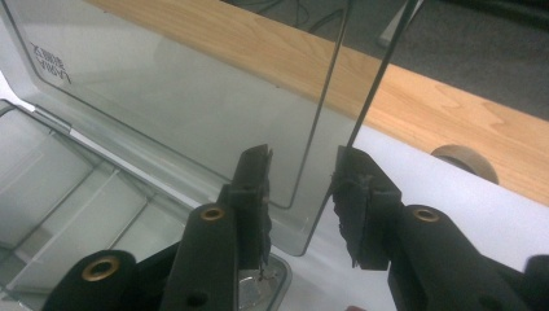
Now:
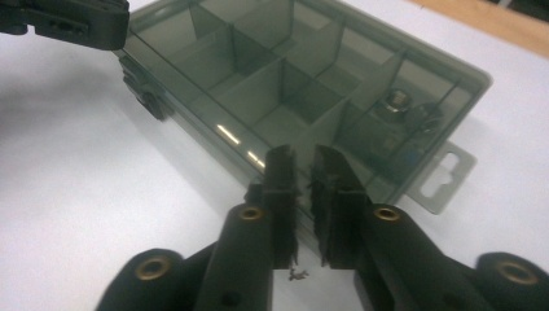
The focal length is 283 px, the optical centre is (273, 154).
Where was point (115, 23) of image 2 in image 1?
moved
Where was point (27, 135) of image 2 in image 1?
out of view
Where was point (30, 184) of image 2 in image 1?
out of view
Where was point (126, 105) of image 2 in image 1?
out of view
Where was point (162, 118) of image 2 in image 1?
out of view
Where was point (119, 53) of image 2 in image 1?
moved
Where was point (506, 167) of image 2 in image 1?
out of view
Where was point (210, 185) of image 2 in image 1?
out of view
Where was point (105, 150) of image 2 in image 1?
out of view
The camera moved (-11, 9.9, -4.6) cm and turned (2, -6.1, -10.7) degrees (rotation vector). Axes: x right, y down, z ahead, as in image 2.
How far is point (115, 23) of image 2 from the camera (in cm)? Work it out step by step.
In image 1: it moved, so can't triangulate
Depth by eye ≈ 14.5 cm
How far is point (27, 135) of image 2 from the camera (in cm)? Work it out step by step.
In image 1: out of view, so can't triangulate
Depth by eye ≈ 18.8 cm
